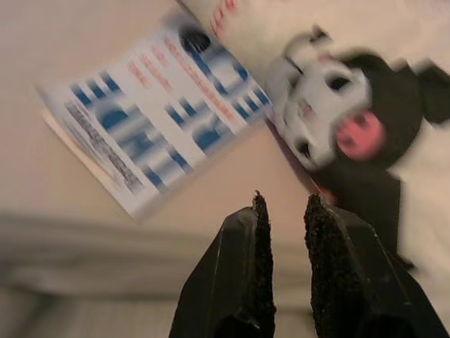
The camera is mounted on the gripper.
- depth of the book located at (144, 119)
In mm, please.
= 313
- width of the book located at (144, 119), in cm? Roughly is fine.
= 18
